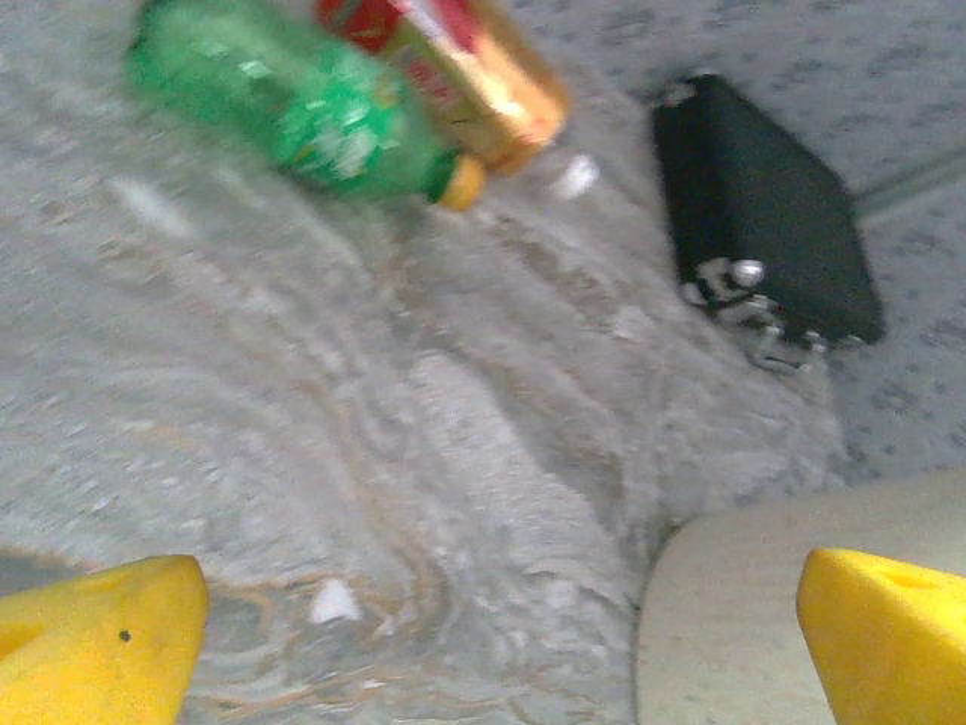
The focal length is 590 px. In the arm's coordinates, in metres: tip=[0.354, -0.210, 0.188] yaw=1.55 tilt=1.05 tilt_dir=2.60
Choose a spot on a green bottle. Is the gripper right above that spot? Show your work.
Green bottle: at (340, 121)
Where the gripper would land: (194, 603)
Error right in the image ≈ 0.008 m
Error up in the image ≈ 0.189 m
Image right, in the arm's axes = (cos(yaw), sin(yaw)) = (cos(1.55), sin(1.55)) = (0.021, 1.000)
Image up, in the arm's axes = (-sin(yaw), cos(yaw)) = (-1.000, 0.021)
Move = error right · image right + error up · image up = 0.008 · (0.021, 1.000) + 0.189 · (-1.000, 0.021) = (-0.189, 0.012) m
Target = tip + move = (0.354, -0.210) + (-0.189, 0.012) = (0.165, -0.198) m
Length of the move = √((-0.189)² + 0.012²) = 0.189 m
Lined up (within 0.02 m)? 0.189 ≥ 0.02, so no
